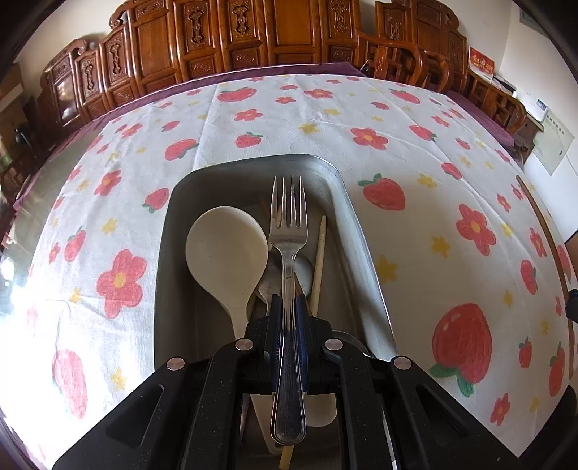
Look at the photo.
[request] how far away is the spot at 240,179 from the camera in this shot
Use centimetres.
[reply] 16.7 cm or so.
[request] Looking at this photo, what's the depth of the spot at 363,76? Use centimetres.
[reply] The spot at 363,76 sits about 71.0 cm away.
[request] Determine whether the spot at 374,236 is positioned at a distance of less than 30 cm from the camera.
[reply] Yes.
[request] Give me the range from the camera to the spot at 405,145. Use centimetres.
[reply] 26.2 cm.
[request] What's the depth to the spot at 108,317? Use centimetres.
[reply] 14.7 cm.
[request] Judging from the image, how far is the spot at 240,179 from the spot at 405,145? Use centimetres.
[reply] About 24.2 cm apart.
